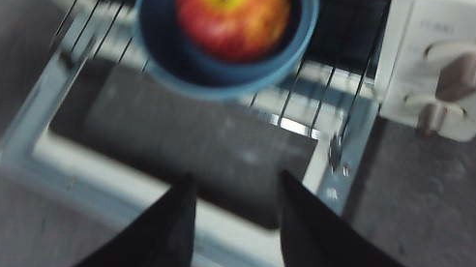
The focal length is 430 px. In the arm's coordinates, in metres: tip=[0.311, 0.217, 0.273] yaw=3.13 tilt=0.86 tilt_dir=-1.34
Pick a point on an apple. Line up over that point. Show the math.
Apple: at (232, 5)
Where the gripper would land: (317, 257)
Offset right in the image ≈ -0.028 m
Offset up in the image ≈ 0.133 m
Image right, in the arm's axes = (cos(yaw), sin(yaw)) = (cos(3.13), sin(3.13)) = (-1.000, 0.012)
Image up, in the arm's axes = (-sin(yaw), cos(yaw)) = (-0.012, -1.000)
Move = offset right × image right + offset up × image up = -0.028 × (-1.000, 0.012) + 0.133 × (-0.012, -1.000) = (0.026, -0.133) m
Goal = tip + move = (0.311, 0.217) + (0.026, -0.133) = (0.337, 0.084) m
Distance to move = √(0.026² + (-0.133)²) = 0.136 m
Already lined up (within 0.02 m)? 0.136 ≥ 0.02, so no
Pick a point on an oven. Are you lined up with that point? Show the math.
Oven: at (424, 42)
Where the gripper would land: (317, 257)
Offset right in the image ≈ 0.073 m
Offset up in the image ≈ 0.084 m
Image right, in the arm's axes = (cos(yaw), sin(yaw)) = (cos(3.13), sin(3.13)) = (-1.000, 0.012)
Image up, in the arm's axes = (-sin(yaw), cos(yaw)) = (-0.012, -1.000)
Move = offset right × image right + offset up × image up = 0.073 × (-1.000, 0.012) + 0.084 × (-0.012, -1.000) = (-0.074, -0.083) m
Goal = tip + move = (0.311, 0.217) + (-0.074, -0.083) = (0.237, 0.134) m
Distance to move = √((-0.074)² + (-0.083)²) = 0.111 m
Lined up (within 0.02 m)? 0.111 ≥ 0.02, so no
